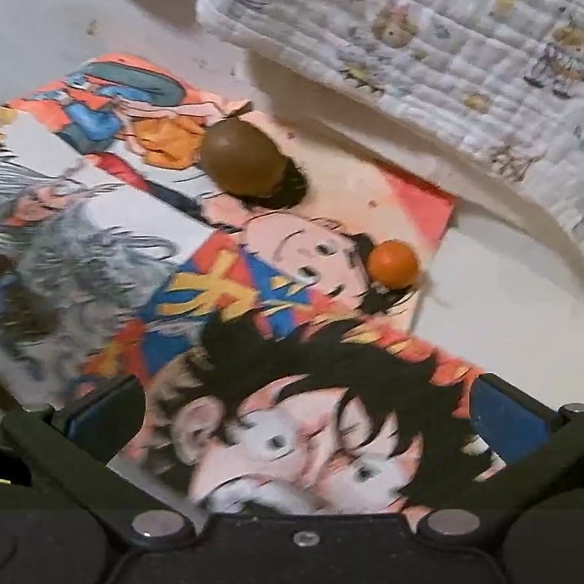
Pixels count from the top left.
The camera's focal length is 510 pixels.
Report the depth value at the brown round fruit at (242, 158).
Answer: approx. 348 mm
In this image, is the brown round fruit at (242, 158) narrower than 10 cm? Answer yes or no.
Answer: yes
